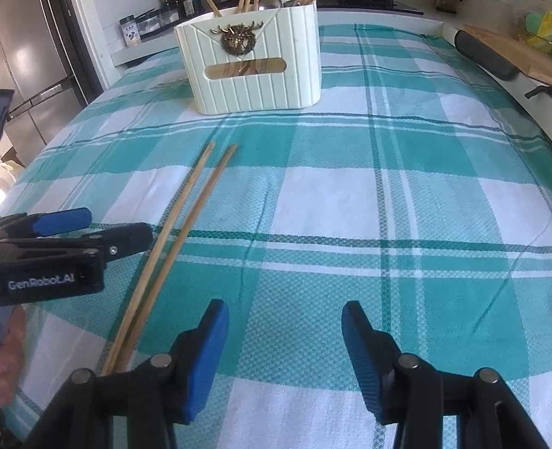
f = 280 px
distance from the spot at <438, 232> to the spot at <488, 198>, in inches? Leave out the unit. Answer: 2.8
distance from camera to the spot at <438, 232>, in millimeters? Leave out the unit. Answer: 179
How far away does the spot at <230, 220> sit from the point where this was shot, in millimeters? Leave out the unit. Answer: 214
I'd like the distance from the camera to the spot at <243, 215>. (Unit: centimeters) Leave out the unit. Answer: 21.6
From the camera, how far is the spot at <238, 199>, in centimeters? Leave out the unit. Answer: 22.7
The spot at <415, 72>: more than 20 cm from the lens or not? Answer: yep
